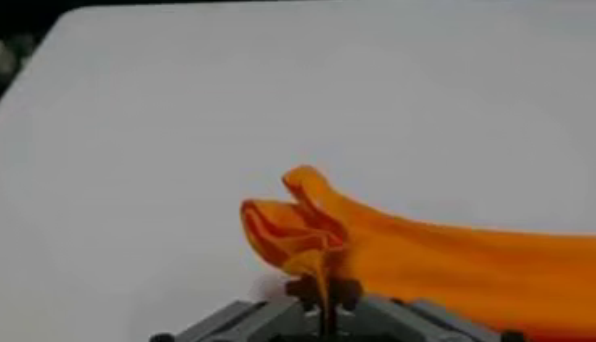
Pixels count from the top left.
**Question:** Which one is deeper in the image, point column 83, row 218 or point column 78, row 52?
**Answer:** Point column 78, row 52.

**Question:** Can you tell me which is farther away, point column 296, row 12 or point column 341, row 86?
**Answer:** Point column 296, row 12.

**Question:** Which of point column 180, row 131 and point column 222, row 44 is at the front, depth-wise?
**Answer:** Point column 180, row 131.

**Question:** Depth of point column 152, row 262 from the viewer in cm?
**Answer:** 30.2 centimetres.

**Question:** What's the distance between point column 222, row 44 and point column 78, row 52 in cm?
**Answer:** 13.9 centimetres.

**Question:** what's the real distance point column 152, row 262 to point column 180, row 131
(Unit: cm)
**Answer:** 13.0 centimetres.

